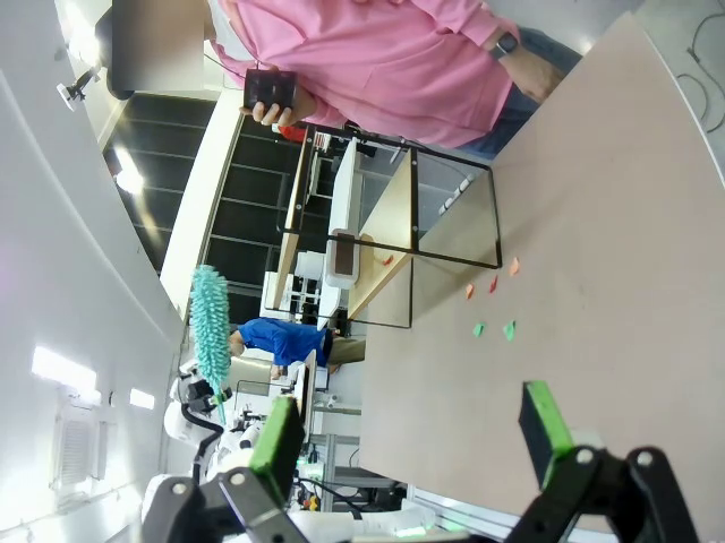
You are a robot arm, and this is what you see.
the spot at pixel [215, 513] distance from lens (m) = 0.09
shelf pixel = [399, 221]
